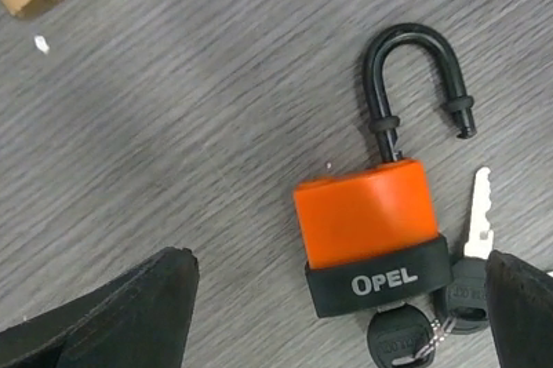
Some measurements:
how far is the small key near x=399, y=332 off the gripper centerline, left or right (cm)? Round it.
right 2 cm
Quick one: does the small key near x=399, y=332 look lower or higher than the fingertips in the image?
lower
